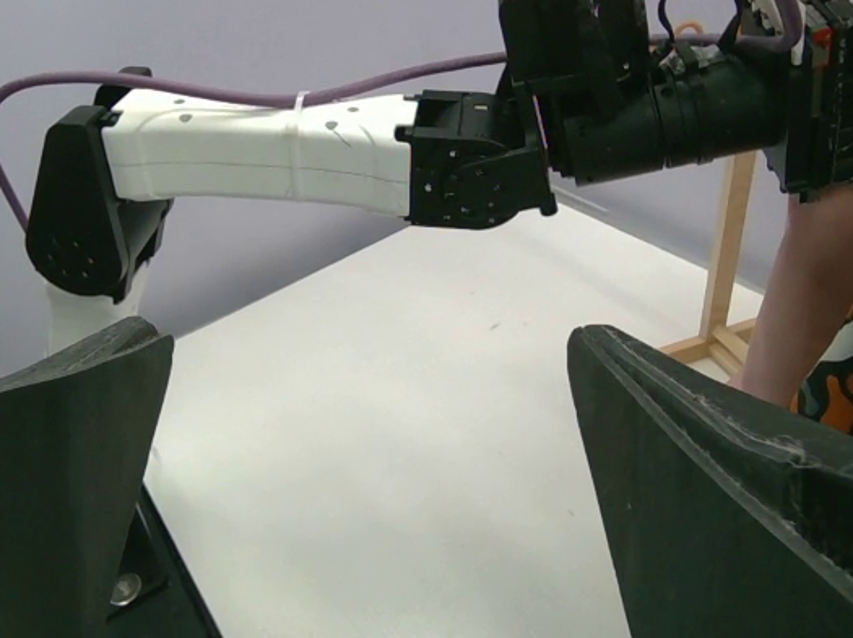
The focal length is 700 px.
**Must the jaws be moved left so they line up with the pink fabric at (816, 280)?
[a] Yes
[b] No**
[b] No

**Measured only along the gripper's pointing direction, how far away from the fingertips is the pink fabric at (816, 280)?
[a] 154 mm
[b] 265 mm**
[a] 154 mm

